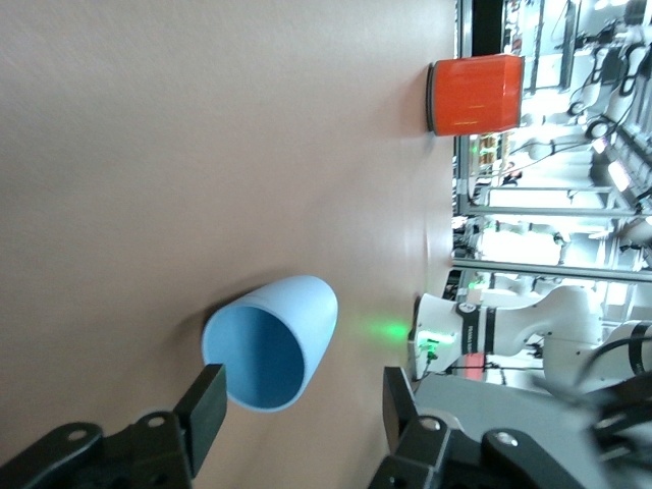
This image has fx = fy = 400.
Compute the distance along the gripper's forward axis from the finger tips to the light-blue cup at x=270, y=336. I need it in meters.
0.154 meters
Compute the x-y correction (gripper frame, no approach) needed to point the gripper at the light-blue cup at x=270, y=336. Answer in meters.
0.037 meters left and 0.022 meters down
